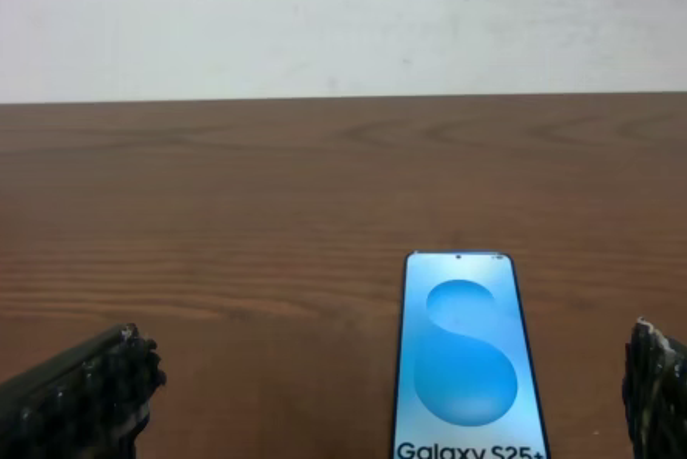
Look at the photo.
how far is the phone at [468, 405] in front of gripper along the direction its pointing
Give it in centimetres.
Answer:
10.7 centimetres
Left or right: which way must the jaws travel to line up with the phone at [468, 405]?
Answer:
right
